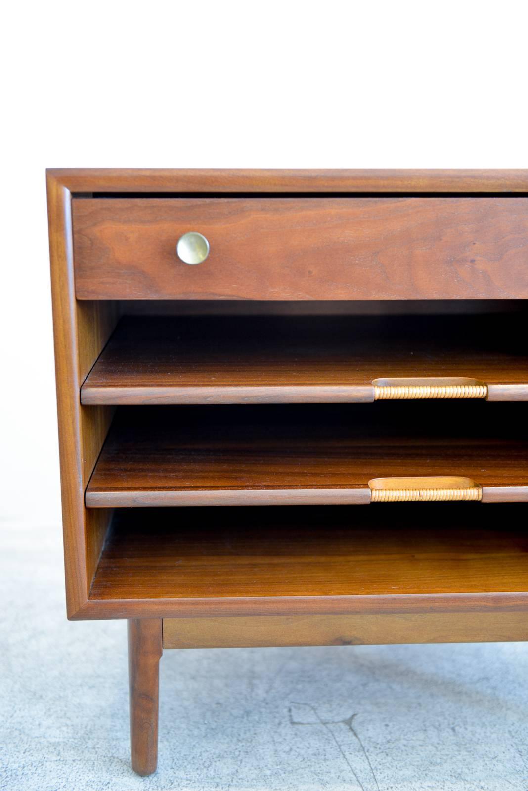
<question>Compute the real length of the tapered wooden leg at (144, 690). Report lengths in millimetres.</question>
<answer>Roughly 159 millimetres.</answer>
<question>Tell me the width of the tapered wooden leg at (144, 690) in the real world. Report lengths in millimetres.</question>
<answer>Somewhere near 29 millimetres.</answer>
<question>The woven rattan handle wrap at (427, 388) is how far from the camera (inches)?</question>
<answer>Looks like 45.2 inches.</answer>
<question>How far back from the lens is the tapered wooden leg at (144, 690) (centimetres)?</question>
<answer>Estimated at 122.4 centimetres.</answer>
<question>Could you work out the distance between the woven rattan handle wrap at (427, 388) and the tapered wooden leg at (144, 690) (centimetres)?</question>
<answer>That's roughly 42.8 centimetres.</answer>
